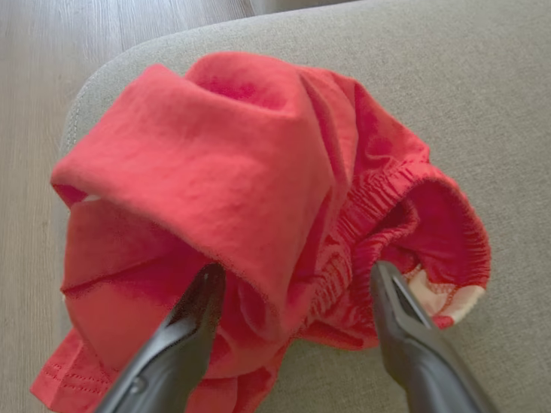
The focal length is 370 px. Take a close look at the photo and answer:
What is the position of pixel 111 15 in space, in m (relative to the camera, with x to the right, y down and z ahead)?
(-0.358, -0.419, 0.833)

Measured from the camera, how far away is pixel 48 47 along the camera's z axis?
2.579 feet

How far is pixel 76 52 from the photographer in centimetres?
78.0

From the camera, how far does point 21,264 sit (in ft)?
1.86

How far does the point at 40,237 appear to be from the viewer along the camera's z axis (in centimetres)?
58.7

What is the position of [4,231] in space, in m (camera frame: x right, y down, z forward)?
(-0.419, 0.039, 0.591)

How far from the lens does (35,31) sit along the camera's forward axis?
2.659 feet

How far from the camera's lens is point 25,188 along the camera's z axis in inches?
24.70

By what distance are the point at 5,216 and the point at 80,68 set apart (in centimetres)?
32.9

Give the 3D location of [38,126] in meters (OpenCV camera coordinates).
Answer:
(-0.426, -0.143, 0.688)

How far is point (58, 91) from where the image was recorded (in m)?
0.73

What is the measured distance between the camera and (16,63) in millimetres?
763

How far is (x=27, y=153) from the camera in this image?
2.170ft
